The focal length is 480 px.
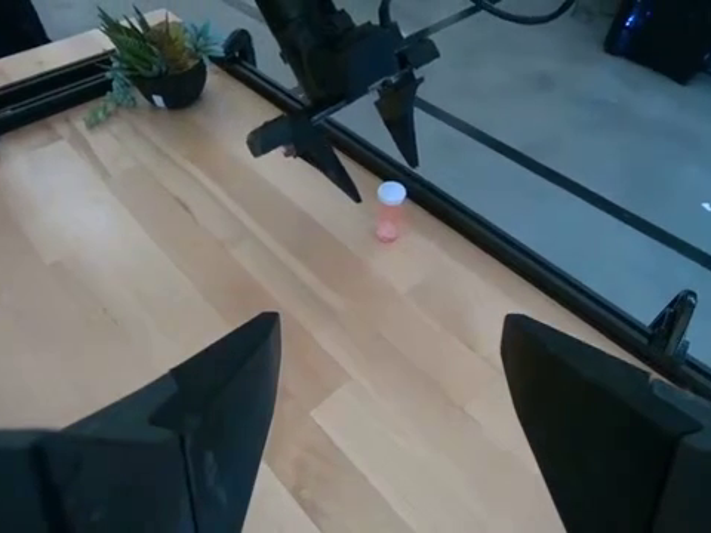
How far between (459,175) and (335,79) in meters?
1.57

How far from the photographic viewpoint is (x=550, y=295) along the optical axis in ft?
1.50

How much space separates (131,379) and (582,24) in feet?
10.45

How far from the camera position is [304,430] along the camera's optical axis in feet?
1.21

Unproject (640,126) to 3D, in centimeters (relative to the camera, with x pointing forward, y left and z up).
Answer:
(213.9, -126.4, 62.2)

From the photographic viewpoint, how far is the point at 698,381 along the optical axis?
39.2 cm

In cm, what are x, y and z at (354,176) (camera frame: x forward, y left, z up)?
(56.4, 0.1, 10.5)

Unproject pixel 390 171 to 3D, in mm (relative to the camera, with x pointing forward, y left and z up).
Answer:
(546, -39, 108)

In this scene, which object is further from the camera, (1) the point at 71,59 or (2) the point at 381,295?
(1) the point at 71,59

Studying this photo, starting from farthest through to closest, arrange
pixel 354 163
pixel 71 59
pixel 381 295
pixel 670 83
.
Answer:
1. pixel 670 83
2. pixel 71 59
3. pixel 354 163
4. pixel 381 295

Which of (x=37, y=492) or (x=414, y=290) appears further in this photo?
(x=414, y=290)

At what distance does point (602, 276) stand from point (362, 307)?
1384 mm

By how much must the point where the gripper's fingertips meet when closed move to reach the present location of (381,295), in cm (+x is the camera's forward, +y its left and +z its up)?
(34.6, -1.6, -0.9)

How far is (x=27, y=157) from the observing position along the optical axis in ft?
1.85

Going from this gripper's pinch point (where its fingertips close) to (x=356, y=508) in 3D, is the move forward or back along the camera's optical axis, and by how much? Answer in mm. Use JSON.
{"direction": "forward", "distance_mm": 225}

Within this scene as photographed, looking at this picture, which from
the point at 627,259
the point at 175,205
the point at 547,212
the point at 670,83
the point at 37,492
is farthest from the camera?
the point at 670,83

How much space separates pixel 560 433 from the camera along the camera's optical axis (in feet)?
0.28

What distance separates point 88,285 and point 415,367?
0.31 meters

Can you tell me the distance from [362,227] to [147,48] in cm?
34.2

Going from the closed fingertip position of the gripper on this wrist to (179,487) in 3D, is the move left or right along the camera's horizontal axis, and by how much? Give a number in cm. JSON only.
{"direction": "left", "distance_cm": 3.1}

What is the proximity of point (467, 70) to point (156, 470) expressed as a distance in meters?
2.62

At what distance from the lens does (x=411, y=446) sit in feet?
1.20

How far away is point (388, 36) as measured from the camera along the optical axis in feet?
1.17

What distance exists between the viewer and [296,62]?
1.299ft

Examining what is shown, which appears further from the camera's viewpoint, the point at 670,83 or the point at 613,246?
the point at 670,83

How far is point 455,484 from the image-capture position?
0.35 meters

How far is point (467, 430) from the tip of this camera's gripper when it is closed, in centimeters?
29.6
